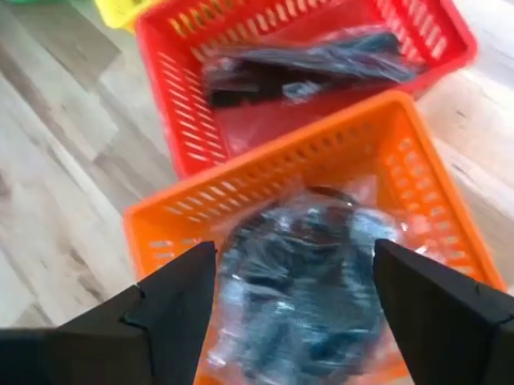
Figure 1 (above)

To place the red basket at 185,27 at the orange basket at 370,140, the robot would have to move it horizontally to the right in the image.
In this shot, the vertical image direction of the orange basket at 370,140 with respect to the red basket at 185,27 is down.
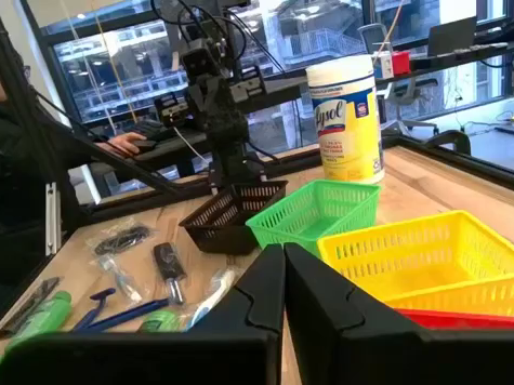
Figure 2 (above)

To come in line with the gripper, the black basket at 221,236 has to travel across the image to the right.
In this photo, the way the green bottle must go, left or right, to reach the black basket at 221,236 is right.
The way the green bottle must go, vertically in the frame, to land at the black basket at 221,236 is up.
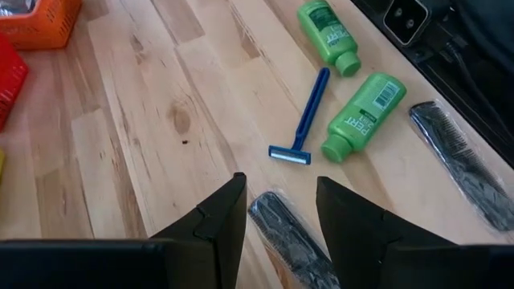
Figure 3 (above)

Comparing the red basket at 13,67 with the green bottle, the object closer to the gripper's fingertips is the green bottle.
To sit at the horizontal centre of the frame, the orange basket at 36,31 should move right.
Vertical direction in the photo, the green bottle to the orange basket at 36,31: up.
